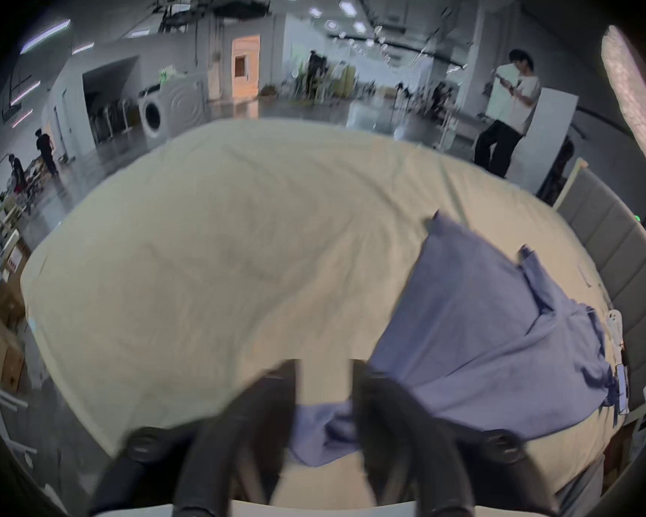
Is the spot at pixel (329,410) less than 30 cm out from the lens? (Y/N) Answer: Y
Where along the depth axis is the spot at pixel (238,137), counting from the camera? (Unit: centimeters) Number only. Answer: 62
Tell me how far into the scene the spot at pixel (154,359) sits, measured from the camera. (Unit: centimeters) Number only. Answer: 16
